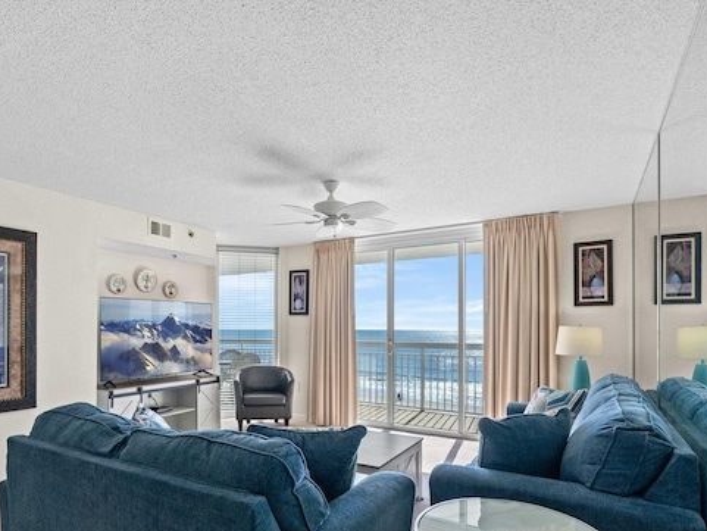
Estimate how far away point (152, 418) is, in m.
2.035
